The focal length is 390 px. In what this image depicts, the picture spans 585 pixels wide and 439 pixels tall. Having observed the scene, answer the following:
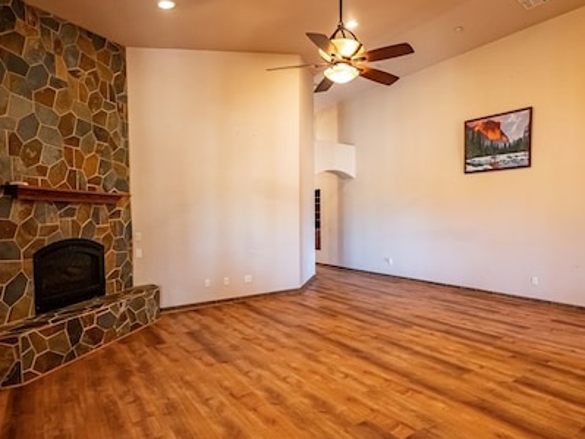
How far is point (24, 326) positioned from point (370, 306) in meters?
3.99

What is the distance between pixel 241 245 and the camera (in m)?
6.05

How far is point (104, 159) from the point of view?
16.9ft

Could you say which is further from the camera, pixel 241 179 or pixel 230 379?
pixel 241 179

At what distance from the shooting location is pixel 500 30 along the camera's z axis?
5.47 m

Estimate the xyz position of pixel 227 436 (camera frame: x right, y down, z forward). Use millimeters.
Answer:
(-383, 1329, 2340)

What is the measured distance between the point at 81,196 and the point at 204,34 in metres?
2.56

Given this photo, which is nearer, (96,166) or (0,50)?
(0,50)

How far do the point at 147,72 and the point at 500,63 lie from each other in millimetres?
5182

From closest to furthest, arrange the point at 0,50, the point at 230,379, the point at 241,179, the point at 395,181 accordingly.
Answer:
the point at 230,379
the point at 0,50
the point at 241,179
the point at 395,181

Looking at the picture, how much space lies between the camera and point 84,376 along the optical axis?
11.2 feet

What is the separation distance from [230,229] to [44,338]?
289 centimetres

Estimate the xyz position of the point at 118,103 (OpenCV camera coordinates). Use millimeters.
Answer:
(-2265, -1511, 5398)

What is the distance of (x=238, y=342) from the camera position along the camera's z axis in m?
4.09

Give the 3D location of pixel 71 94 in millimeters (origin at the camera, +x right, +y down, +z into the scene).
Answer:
(-2543, -1434, 4813)

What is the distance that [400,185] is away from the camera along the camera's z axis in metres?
7.63

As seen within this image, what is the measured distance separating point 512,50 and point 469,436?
18.3 ft

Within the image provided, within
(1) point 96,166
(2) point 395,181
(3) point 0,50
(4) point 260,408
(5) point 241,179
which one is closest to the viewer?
(4) point 260,408

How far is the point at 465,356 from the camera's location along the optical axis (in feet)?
11.2

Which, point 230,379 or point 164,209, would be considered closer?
point 230,379

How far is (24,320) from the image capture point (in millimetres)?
3938

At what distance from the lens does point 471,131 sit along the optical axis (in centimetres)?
621

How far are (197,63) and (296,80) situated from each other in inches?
60.7
